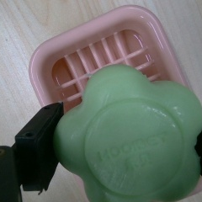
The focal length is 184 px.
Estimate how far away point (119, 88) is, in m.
0.068
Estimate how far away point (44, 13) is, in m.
0.139
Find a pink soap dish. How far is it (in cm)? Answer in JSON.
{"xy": [44, 63], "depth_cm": 11.0}
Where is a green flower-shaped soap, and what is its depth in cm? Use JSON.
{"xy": [130, 139], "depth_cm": 6.7}
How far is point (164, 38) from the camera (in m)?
0.105
